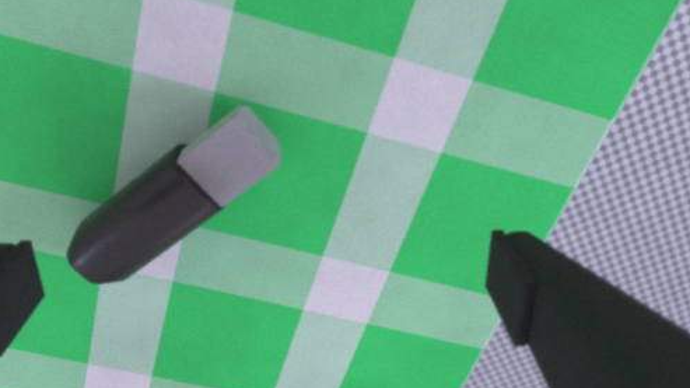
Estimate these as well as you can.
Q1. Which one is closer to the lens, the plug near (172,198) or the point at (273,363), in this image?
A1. The plug near (172,198).

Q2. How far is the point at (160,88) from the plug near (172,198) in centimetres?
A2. 2.4cm.

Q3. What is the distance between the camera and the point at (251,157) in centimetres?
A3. 11.5cm.

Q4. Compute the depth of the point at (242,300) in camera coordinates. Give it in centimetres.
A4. 14.9cm.

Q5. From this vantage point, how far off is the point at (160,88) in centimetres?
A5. 12.0cm.

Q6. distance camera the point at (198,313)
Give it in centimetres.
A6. 15.0cm.

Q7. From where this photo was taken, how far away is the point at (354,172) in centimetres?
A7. 13.2cm.

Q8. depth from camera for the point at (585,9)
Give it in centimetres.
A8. 11.8cm.

